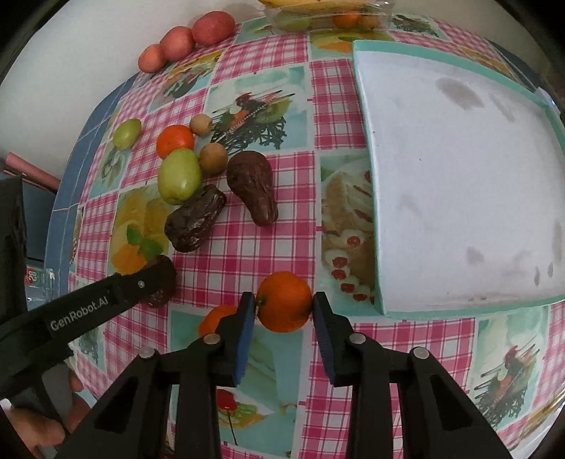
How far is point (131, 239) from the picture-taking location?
195 millimetres

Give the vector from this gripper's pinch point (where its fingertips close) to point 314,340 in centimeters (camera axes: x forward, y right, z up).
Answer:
(0.2, 2.0, -2.8)

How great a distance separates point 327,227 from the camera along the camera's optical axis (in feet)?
0.470

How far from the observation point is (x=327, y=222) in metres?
0.144

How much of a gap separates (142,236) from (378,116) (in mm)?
246

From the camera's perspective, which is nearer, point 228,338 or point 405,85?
point 228,338

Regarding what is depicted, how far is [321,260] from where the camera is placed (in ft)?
0.460

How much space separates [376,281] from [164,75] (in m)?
0.453

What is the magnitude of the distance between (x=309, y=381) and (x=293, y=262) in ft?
0.274

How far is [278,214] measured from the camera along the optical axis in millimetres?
145

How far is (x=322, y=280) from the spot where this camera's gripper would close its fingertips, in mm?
29

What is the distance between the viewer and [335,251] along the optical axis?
0.139 meters

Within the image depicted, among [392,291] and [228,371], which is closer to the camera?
[228,371]

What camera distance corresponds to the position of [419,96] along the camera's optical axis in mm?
132

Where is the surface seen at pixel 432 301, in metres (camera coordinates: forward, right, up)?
(0.112, 0.098, -0.038)

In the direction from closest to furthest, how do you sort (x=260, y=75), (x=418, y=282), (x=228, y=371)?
(x=228, y=371) → (x=418, y=282) → (x=260, y=75)

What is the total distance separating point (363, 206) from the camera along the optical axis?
13.9 cm

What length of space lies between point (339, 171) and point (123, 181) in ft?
0.857

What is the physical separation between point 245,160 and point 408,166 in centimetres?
11.4

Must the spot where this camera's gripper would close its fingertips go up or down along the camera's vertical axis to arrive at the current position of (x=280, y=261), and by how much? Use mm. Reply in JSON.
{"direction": "up", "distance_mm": 24}

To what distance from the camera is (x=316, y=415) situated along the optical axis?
115 mm

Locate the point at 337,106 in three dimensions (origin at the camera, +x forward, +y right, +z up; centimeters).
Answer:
(15.9, 4.9, 12.0)

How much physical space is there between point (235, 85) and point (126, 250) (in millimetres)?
220

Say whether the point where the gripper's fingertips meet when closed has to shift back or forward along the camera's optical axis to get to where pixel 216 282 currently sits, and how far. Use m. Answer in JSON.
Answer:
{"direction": "forward", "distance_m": 0.028}

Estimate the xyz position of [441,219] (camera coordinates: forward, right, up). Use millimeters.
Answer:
(117, 109, 16)

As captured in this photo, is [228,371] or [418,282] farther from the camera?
[418,282]

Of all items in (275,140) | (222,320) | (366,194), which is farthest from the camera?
(275,140)
